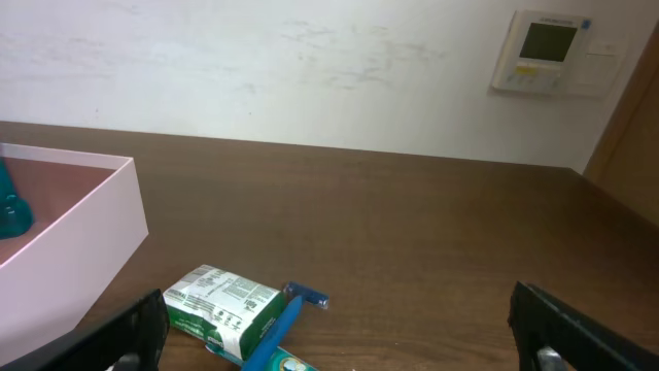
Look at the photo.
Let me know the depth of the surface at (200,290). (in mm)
about 265 millimetres
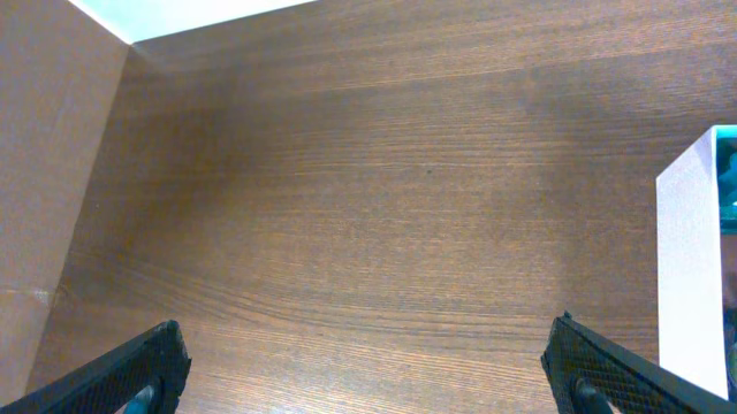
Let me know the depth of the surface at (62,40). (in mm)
about 530 millimetres
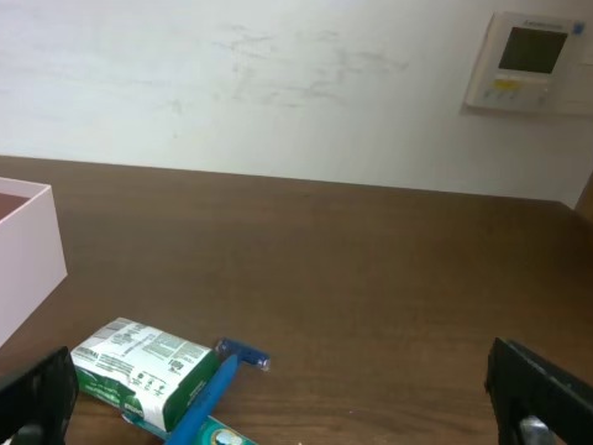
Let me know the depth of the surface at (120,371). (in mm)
about 241 millimetres
